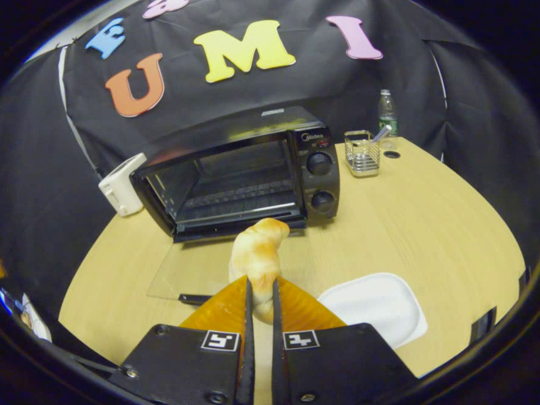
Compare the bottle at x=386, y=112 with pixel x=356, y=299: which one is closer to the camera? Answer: pixel x=356, y=299
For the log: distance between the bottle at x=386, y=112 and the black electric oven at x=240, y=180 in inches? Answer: 20.1
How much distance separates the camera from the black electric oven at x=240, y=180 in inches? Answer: 18.9
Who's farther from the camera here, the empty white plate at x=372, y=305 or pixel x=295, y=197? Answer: pixel x=295, y=197
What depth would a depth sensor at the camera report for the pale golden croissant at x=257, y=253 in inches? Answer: 5.9
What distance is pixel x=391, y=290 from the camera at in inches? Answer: 8.5
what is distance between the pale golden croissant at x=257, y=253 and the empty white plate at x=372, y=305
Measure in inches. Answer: 7.9
